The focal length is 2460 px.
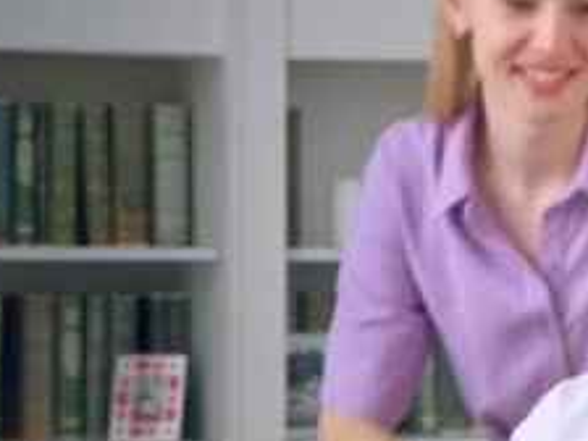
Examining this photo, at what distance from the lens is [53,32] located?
13.3 feet

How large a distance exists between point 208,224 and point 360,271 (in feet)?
4.94

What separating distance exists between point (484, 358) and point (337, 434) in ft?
0.60

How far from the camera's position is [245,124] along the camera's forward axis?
4.09m

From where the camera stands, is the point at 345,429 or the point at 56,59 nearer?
the point at 345,429

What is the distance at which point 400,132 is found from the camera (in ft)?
9.03

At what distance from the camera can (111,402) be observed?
4.21 meters

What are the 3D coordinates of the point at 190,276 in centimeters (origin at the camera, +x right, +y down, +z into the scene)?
(-18, 10, 438)

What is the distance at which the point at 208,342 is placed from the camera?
4239 mm

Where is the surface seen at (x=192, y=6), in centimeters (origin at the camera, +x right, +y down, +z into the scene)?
(-17, -35, 411)

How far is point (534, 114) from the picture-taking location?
2586 millimetres

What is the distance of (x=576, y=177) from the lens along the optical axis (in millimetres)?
2628

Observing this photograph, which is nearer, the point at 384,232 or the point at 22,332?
the point at 384,232

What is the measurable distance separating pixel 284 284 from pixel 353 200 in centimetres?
22

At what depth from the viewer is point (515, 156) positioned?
267cm

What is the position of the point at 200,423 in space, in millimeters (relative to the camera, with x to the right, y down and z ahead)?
(-161, 353, 4280)

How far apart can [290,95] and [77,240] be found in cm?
52

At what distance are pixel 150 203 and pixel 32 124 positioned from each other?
0.83 feet

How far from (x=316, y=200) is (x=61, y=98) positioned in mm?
490

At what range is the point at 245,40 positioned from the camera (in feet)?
13.4

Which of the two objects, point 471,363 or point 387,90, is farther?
point 387,90
